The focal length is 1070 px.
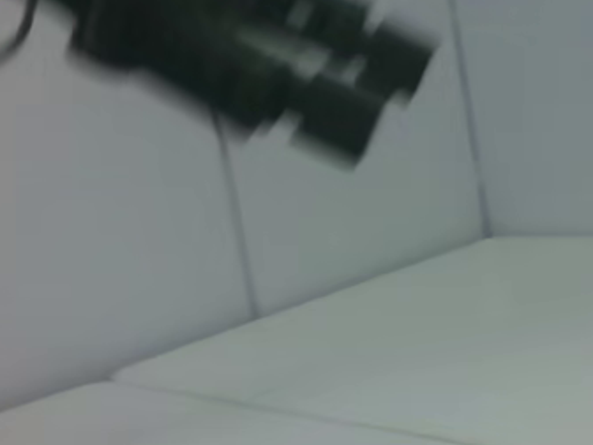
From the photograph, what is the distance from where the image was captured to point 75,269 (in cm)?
94.7

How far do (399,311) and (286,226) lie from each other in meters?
0.151

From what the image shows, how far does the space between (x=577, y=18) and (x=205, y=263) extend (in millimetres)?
470

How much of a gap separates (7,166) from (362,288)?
41.5cm

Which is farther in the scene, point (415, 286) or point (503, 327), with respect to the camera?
point (415, 286)

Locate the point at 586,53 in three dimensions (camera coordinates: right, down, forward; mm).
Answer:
(307, -179, 1123)

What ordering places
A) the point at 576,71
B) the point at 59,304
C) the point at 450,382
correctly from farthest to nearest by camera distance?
the point at 576,71, the point at 59,304, the point at 450,382

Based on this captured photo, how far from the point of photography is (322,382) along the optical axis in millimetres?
826

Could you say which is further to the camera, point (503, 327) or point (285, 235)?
point (285, 235)

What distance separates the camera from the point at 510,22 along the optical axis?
1.174m

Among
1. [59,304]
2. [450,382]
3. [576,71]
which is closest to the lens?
[450,382]

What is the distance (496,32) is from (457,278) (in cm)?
28.2

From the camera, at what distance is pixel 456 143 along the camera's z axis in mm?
1234

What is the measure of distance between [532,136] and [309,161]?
270 mm

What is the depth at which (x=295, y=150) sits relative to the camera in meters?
1.090

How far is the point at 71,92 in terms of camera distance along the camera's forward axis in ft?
3.078

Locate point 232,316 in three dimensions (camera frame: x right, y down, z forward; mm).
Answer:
(-63, 93, 1053)

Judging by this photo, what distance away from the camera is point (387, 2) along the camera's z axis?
115.4cm

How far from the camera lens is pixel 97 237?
95.9 centimetres

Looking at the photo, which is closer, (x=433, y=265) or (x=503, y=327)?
(x=503, y=327)

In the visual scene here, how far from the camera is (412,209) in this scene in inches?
47.08

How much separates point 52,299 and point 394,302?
336 mm

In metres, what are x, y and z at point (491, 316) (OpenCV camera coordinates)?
(0.174, 0.084, 0.944)
